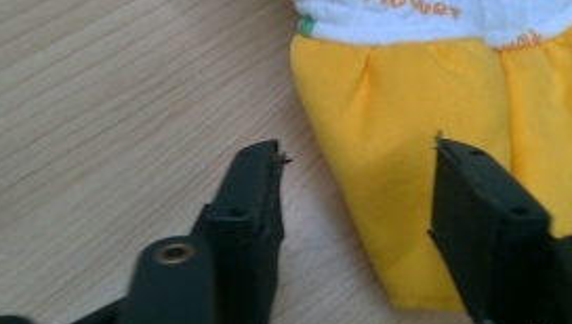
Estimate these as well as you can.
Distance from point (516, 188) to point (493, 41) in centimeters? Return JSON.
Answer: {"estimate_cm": 9.5}
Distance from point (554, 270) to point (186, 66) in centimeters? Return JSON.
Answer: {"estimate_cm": 13.2}
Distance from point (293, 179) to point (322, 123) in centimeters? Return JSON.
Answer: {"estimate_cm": 2.2}
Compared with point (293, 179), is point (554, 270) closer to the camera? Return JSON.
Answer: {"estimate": true}
